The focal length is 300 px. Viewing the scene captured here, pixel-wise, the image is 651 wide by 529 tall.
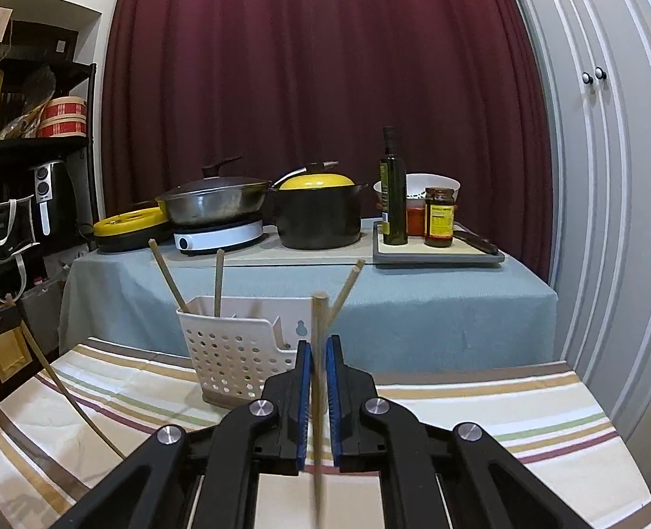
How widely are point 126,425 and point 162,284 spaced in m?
0.384

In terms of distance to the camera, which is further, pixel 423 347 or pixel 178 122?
pixel 178 122

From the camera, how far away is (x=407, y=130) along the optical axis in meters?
0.916

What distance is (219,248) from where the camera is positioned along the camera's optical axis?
28.44 inches

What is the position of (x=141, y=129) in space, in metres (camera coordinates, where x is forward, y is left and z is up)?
(1.010, 0.782, 0.589)

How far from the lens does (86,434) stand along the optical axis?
270mm

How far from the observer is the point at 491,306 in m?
0.488

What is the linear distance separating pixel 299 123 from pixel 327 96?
0.509 ft

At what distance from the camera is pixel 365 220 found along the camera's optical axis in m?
1.022

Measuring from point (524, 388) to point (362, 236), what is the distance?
55.3 cm

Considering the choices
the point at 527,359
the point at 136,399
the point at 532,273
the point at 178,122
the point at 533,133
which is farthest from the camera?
the point at 178,122

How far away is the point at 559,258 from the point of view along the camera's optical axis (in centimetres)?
80.9

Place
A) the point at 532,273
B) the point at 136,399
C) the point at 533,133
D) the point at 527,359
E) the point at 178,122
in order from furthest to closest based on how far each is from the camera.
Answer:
the point at 178,122 → the point at 533,133 → the point at 532,273 → the point at 527,359 → the point at 136,399

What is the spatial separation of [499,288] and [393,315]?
0.217m

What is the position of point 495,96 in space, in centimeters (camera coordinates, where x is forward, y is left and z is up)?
(72.3, -53.7, 53.5)

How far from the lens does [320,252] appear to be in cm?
68.2

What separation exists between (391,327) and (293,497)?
0.353 meters

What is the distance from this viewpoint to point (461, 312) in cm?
50.1

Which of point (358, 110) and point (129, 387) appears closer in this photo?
point (129, 387)

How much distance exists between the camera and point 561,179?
753 mm

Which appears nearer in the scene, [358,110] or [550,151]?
[550,151]

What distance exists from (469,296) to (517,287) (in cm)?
11.5

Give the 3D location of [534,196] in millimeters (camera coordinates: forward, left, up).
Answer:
(736, -641, 214)
